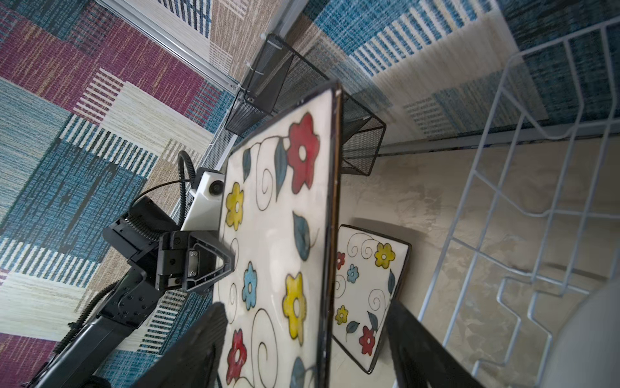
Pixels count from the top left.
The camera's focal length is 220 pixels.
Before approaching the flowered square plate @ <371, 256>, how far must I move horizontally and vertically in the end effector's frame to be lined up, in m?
right: 0.130m / down: 0.222m
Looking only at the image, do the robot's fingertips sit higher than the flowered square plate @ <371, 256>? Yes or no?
no
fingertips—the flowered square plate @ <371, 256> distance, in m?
0.383m
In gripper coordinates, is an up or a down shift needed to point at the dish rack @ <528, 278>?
down
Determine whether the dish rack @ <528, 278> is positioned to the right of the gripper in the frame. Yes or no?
yes
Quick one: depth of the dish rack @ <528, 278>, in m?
0.278m
